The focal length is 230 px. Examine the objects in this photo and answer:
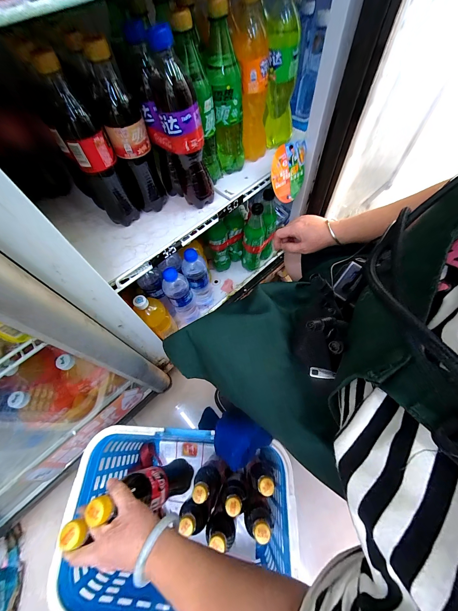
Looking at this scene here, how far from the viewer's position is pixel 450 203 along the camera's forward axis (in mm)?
157

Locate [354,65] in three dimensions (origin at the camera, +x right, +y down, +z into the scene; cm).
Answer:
(19.9, -38.1, 37.2)

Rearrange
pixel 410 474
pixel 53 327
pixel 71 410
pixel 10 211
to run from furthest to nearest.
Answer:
1. pixel 71 410
2. pixel 53 327
3. pixel 10 211
4. pixel 410 474

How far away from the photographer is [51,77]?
289 millimetres

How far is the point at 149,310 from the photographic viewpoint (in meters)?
0.56

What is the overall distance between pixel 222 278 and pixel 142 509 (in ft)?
1.98

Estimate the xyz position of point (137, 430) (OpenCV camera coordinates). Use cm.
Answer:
(-19.9, 27.0, 50.8)

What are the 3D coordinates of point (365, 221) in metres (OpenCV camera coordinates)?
(0.240, -0.149, 0.414)

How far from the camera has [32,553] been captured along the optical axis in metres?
0.60

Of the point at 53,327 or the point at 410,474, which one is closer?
the point at 410,474

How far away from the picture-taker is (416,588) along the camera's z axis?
98 mm

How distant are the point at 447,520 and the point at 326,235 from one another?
1.362 feet

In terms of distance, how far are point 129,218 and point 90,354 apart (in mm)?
285

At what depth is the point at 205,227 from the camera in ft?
1.56

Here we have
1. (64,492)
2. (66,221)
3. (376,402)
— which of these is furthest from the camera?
(64,492)

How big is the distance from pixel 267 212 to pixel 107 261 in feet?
1.44

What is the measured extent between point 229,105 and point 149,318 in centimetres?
45.5

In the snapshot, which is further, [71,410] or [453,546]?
[71,410]

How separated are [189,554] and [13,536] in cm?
71.7

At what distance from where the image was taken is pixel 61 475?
21.78 inches

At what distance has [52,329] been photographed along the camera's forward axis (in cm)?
27.5

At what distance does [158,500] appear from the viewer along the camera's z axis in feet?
1.24

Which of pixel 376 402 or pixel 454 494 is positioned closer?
pixel 454 494
